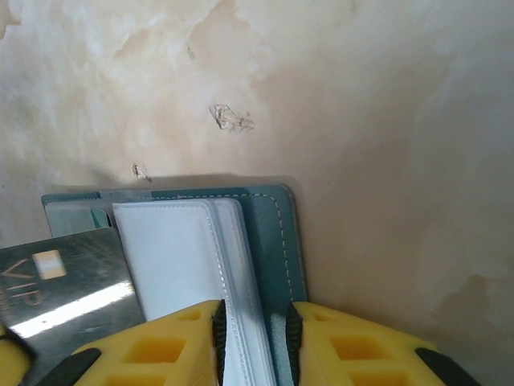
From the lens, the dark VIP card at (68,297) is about 124 millimeters away.
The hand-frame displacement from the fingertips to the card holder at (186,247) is 24 millimeters to the left, 11 millimeters up and 19 millimeters forward.
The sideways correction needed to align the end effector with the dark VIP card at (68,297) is 75 millimeters to the left.
